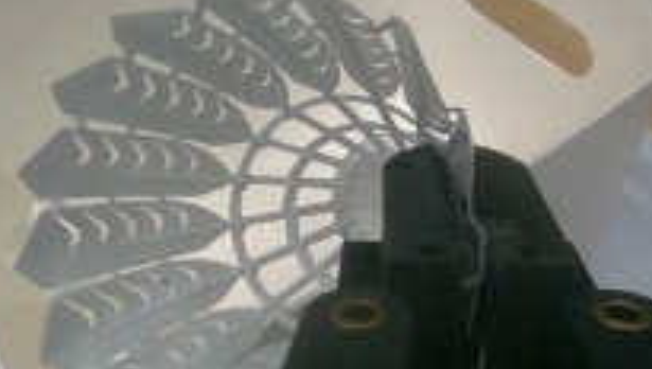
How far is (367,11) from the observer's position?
37.3cm

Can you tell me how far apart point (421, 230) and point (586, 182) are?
6.82 inches

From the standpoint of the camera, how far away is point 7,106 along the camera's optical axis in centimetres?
29.1

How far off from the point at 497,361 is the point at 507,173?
0.039m

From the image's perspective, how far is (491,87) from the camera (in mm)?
350

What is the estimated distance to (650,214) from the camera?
0.361 meters

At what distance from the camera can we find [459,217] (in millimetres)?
91

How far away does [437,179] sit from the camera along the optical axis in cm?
10.5

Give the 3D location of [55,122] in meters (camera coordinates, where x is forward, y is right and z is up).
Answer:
(0.310, -0.117, 0.027)

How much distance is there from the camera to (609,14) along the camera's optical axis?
27.1 centimetres

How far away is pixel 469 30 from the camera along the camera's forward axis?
1.139 ft

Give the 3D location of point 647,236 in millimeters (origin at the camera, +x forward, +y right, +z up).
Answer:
(351, 169, -28)

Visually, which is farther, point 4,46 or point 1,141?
point 1,141

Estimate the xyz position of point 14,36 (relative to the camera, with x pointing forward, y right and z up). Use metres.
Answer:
(0.275, -0.120, 0.057)

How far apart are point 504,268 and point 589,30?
0.236m

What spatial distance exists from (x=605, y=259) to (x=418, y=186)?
27.5 centimetres

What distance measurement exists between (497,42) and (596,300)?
0.920 feet

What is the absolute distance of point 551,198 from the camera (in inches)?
8.83

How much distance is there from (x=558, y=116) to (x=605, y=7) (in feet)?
0.207
